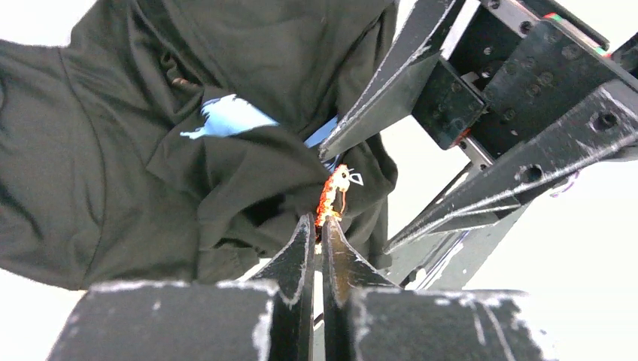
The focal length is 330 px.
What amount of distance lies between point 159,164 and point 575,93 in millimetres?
282

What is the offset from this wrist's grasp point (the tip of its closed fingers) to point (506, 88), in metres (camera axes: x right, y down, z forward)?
(0.094, -0.066, 0.014)

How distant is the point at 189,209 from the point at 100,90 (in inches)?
4.80

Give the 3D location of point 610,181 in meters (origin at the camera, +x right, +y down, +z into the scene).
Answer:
(0.509, 0.000, 0.571)

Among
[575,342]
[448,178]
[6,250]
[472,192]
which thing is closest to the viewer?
[472,192]

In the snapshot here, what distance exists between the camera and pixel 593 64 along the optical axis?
0.422 feet

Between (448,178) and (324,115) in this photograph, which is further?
(448,178)

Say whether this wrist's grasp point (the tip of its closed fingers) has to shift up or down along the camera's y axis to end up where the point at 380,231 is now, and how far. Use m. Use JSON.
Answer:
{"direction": "down", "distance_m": 0.037}

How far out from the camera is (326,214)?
139 millimetres

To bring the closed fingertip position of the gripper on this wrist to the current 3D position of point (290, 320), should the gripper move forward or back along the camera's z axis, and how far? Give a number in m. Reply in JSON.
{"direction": "back", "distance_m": 0.105}

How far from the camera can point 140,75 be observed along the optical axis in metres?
0.275

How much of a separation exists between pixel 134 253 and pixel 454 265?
35.9cm

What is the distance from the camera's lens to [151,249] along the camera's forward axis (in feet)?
0.912

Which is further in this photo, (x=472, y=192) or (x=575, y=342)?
(x=575, y=342)

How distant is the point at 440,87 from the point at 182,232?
0.240m

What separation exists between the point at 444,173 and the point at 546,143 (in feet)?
0.928

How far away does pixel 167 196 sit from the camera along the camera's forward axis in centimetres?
28.3

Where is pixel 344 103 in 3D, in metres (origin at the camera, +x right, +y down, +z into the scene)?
(0.020, -0.080, 0.333)

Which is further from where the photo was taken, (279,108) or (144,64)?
(279,108)

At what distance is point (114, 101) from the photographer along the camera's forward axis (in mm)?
270

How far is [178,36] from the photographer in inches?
10.60

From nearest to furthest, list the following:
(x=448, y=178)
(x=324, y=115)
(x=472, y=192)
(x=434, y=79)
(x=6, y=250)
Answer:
(x=472, y=192)
(x=434, y=79)
(x=6, y=250)
(x=324, y=115)
(x=448, y=178)

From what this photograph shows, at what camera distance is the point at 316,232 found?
0.123m

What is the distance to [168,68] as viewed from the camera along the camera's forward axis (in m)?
0.264

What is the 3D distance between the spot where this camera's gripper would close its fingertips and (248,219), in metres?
0.116

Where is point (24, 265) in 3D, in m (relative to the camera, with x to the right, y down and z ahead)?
(-0.227, 0.063, 0.244)

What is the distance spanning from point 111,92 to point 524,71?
11.73 inches
